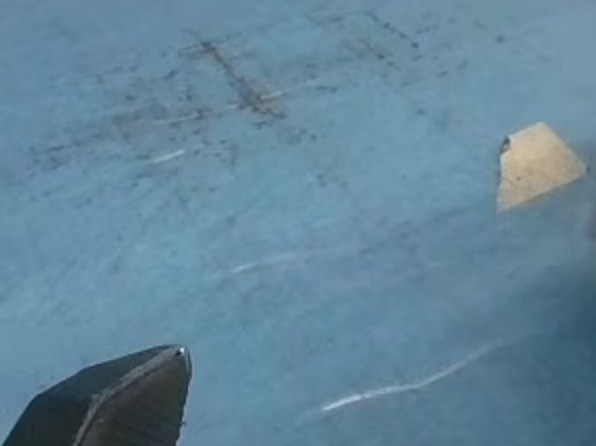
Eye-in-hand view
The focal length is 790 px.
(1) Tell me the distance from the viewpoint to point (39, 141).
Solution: around 241 mm
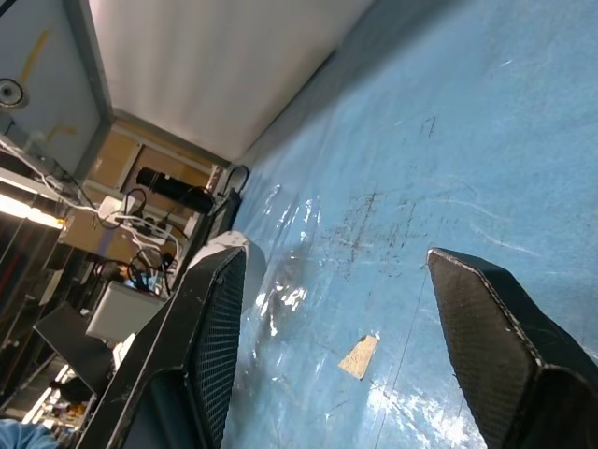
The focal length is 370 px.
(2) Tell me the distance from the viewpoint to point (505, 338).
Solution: around 68 mm
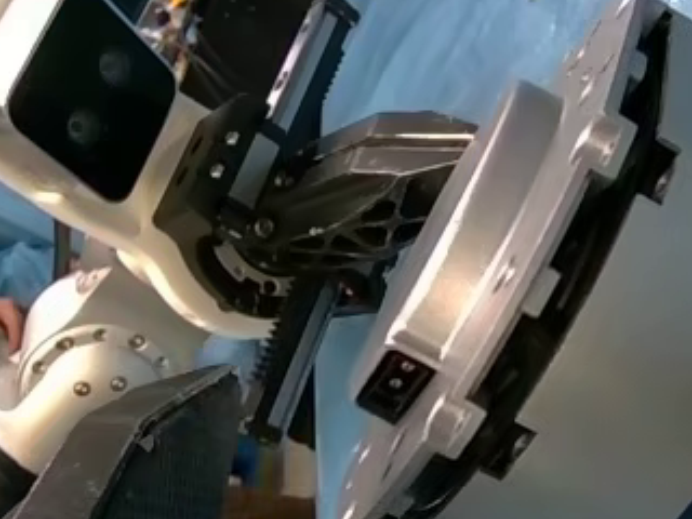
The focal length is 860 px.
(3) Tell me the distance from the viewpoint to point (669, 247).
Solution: around 89 mm
